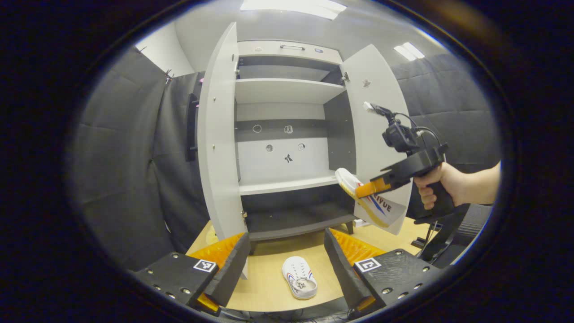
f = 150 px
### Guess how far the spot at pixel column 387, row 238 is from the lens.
18.8 in

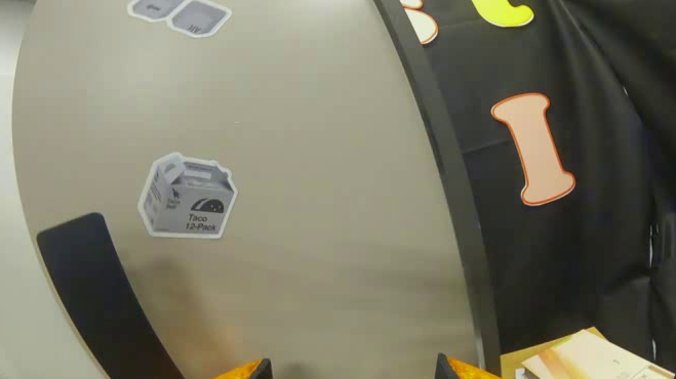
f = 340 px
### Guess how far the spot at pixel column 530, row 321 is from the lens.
26.3 in

